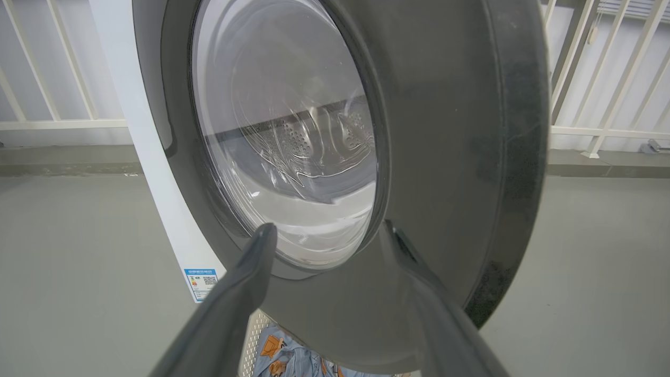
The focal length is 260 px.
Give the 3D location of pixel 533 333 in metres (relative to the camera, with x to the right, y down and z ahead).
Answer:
(0.439, 0.321, 0.561)

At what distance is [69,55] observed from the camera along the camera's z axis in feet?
3.18

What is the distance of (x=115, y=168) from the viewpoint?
3.903 ft

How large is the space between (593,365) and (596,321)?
13.3 centimetres

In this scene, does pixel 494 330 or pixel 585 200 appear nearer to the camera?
pixel 494 330

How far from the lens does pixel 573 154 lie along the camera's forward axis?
54.13 inches

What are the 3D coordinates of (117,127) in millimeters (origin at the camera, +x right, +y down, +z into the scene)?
(-1038, -290, 1204)

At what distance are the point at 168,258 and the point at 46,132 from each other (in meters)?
1.12

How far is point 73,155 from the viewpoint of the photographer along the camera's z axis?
1.20m

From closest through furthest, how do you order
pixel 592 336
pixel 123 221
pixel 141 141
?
pixel 141 141 < pixel 592 336 < pixel 123 221

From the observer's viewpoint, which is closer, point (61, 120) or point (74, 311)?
point (74, 311)

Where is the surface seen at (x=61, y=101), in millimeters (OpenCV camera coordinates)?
(-1220, -388, 1088)

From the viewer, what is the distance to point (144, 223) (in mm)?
875

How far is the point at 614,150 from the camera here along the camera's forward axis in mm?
1374

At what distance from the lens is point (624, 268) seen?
2.386 feet

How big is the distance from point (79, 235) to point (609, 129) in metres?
2.36

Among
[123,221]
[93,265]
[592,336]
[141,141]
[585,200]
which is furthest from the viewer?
[585,200]

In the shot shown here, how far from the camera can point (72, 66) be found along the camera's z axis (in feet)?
3.26

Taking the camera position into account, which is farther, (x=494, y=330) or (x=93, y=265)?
(x=93, y=265)

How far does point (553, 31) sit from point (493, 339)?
4.442ft

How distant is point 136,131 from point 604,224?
1425 millimetres

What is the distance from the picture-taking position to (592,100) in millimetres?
1245

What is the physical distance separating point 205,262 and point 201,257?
1.4 centimetres
